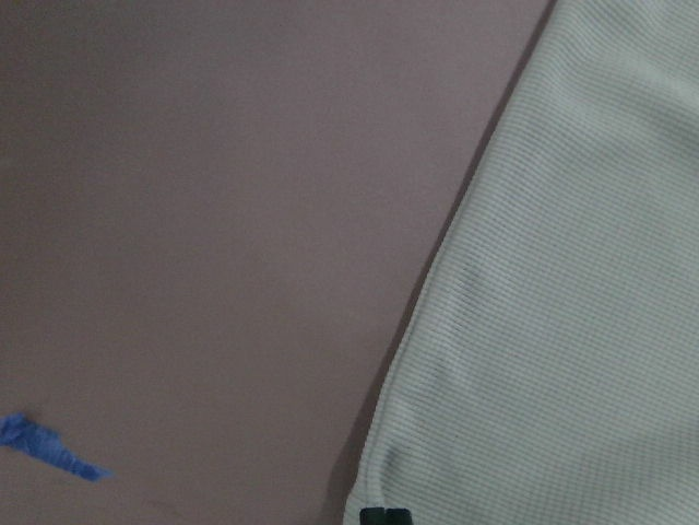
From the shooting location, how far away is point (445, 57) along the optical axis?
0.588ft

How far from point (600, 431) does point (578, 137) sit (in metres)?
0.10

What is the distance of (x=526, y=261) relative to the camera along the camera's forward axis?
0.593 ft

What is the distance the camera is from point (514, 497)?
0.17 meters

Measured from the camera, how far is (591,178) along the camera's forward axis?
0.18 m

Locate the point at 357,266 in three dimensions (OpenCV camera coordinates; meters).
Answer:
(0.003, 0.000, 0.174)

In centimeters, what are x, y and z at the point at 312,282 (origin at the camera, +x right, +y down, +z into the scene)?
(-1.3, 0.6, 17.3)

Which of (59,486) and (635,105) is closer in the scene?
(59,486)

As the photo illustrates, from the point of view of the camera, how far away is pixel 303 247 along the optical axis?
6.80 inches

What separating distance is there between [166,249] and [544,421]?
14.3cm

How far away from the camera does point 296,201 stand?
173mm

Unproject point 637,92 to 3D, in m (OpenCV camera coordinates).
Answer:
(0.106, -0.064, 0.187)

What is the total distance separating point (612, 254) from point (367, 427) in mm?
107

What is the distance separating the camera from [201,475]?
167 millimetres

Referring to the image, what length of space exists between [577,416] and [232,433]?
0.393 ft

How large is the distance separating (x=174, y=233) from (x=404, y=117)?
88 millimetres

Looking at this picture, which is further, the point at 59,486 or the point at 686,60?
the point at 686,60

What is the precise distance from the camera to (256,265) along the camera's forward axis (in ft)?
0.56

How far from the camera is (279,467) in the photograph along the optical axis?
0.17m

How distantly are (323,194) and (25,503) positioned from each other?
0.458 feet

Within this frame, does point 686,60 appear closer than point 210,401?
No
